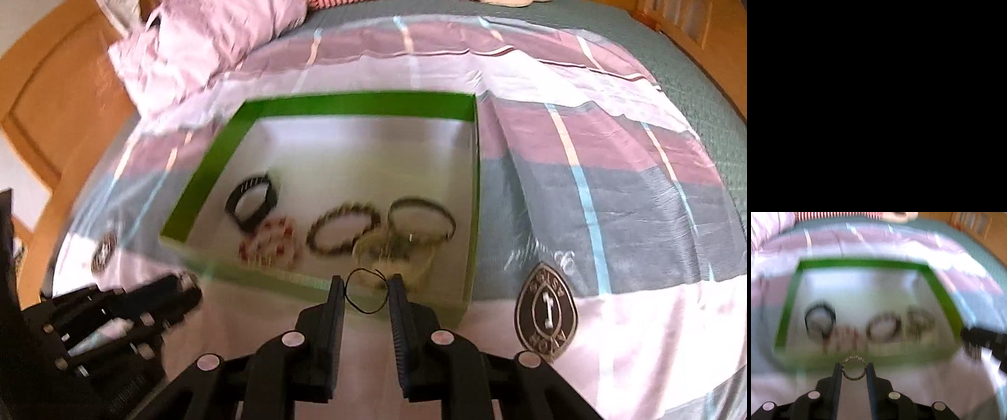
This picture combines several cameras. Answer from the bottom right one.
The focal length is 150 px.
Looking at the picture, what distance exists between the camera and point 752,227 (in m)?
0.348

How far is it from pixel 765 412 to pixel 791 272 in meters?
0.365

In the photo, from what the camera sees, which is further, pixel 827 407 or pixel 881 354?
pixel 881 354

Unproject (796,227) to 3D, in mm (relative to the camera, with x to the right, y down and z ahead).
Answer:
(-392, -469, 582)

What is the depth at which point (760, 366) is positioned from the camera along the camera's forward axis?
0.171 meters

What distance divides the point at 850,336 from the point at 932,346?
0.129 meters

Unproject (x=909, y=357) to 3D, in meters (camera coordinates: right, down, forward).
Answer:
(0.044, 0.056, 0.200)

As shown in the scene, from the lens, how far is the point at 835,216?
73.5cm

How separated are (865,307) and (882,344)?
85mm

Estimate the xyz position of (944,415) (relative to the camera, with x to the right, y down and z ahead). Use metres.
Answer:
(0.037, 0.049, 0.060)

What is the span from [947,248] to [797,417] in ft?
2.603

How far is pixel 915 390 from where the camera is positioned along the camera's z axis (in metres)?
0.203

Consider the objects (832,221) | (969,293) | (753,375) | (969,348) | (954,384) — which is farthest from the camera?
(832,221)

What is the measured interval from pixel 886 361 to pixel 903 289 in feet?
0.646

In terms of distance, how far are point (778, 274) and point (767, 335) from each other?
19.6 cm

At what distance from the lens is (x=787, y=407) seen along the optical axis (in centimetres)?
6.1

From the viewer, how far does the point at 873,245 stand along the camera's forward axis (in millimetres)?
487

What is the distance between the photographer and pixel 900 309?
0.302 meters

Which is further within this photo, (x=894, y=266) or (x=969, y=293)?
(x=969, y=293)

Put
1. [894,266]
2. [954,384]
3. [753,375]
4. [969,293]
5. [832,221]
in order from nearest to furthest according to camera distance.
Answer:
[753,375]
[954,384]
[894,266]
[969,293]
[832,221]

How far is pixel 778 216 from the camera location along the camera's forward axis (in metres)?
0.443

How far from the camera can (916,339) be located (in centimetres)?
23.5

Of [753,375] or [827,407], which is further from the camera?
[753,375]
